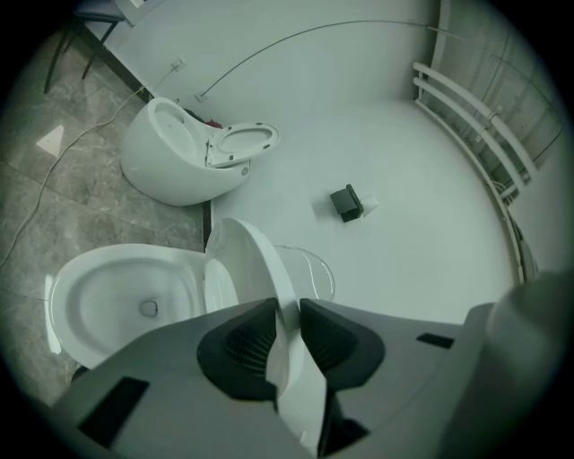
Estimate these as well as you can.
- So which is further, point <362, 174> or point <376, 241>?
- point <362, 174>
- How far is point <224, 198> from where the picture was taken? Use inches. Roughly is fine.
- Depth: 42 inches.
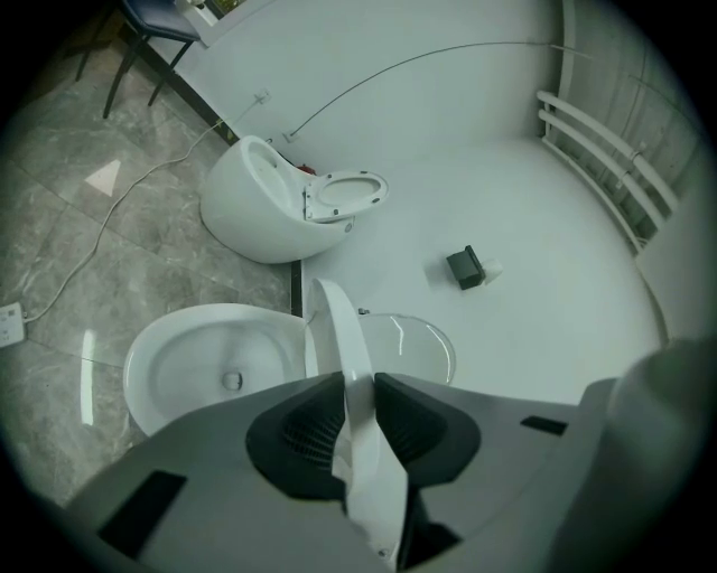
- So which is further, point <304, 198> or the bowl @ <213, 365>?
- point <304, 198>
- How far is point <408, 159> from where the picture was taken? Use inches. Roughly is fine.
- Depth: 48 inches.
